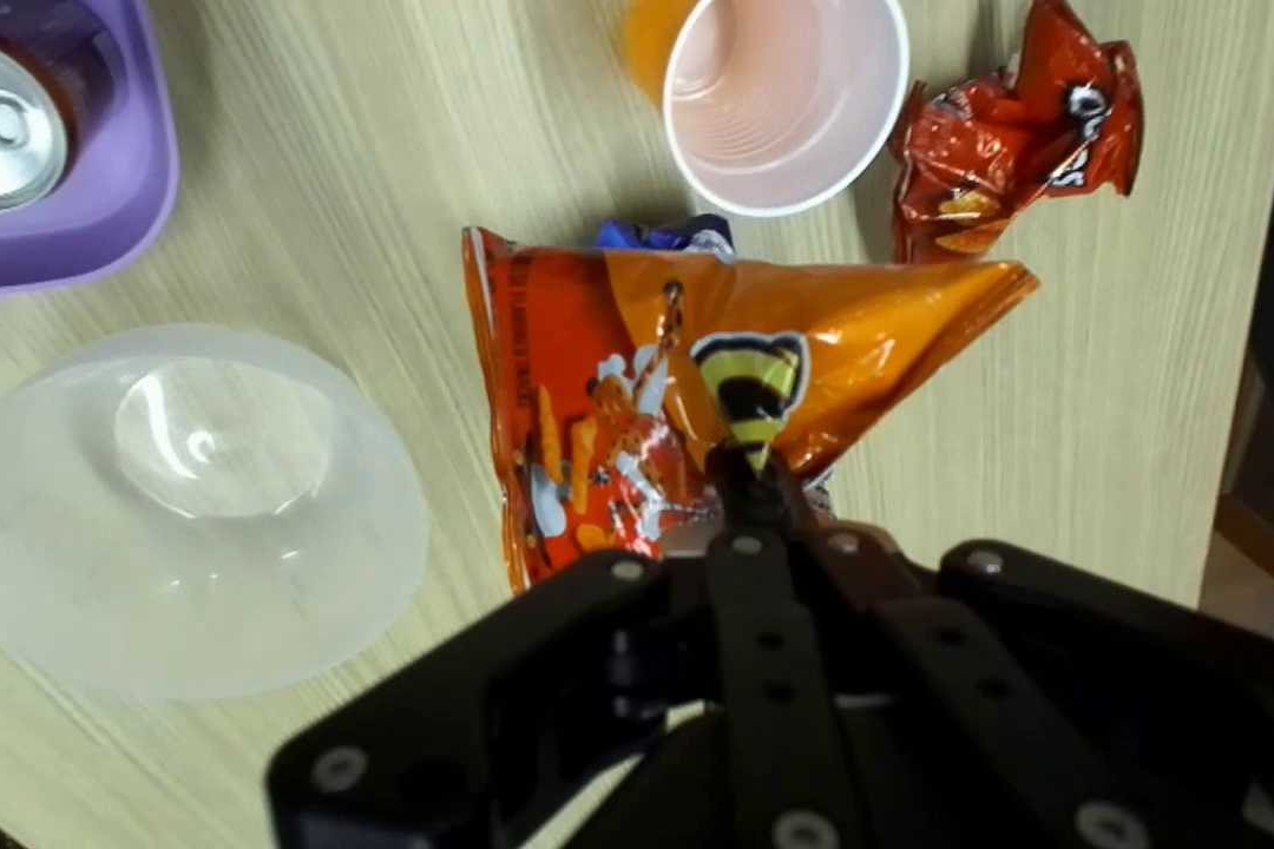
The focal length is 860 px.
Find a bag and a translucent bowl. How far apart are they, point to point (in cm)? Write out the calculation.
Bag: at (583, 389), depth ≈ 17.6 cm
Translucent bowl: at (194, 614), depth ≈ 44.7 cm
Difference across the image ≈ 22.8 cm
Depth difference = 44.7 - 17.6 = 27.1 cm
Total distance = √(difference across the image² + depth difference²) = √(22.8² + 27.1²) = 35.4 cm
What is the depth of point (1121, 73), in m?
0.398
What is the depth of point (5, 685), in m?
0.510
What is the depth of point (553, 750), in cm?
11.4
